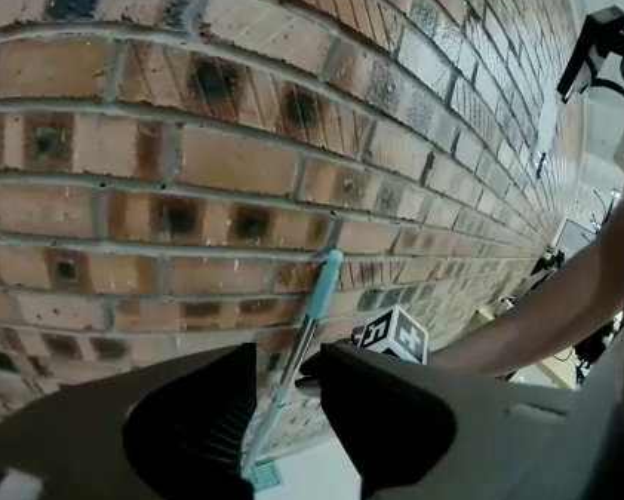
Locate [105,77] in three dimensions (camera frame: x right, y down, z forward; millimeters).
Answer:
(-148, -128, 96)

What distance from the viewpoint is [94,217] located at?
13.9 cm

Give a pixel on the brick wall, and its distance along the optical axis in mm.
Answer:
[177,89], 129 mm

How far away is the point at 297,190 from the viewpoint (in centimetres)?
22.4

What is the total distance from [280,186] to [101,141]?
16.4 cm

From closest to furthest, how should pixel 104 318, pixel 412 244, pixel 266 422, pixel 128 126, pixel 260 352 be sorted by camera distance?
pixel 128 126 → pixel 104 318 → pixel 260 352 → pixel 412 244 → pixel 266 422

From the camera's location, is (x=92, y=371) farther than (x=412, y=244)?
No

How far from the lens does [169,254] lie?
191 millimetres

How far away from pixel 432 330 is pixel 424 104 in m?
0.70

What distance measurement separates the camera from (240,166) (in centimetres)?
18.5

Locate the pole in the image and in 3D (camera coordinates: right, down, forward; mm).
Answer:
(304,341), at (-9, 141, 329)

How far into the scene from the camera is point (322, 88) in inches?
7.18

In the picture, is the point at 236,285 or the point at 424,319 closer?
the point at 236,285

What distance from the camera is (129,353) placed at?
0.22m

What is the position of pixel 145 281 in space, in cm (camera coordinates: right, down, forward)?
(-16.7, 3.4, 19.0)

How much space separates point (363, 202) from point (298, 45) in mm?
186

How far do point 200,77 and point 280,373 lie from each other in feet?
1.48

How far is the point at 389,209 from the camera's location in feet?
1.00

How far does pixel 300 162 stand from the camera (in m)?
0.21
